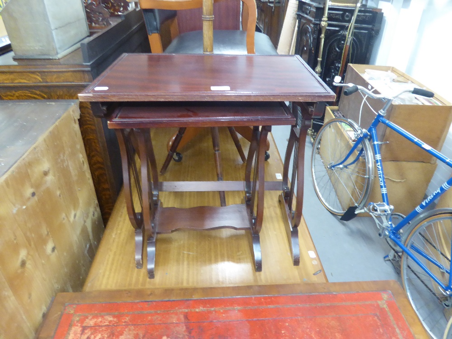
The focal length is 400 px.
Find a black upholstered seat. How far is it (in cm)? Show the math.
Pixel: (220, 43)
Edge pixels: (171, 43), (272, 43)
Apparent size = 272 - 171 = 101 px
Actual size: about 33.6 cm
Distance from the camera = focal length * actual size / apparent size = 400 * 33.6 / 101 = 133.1 cm
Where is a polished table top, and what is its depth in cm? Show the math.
Pixel: (207, 79)
Edge pixels: (78, 95), (321, 81)
Apparent size = sqrt((321 - 78)^2 + (95 - 81)^2) = 243 px
Actual size: about 55.5 cm
Distance from the camera = focal length * actual size / apparent size = 400 * 55.5 / 243 = 91.4 cm
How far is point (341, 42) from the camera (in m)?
1.76
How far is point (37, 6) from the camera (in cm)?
102.2
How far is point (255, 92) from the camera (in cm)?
84.2
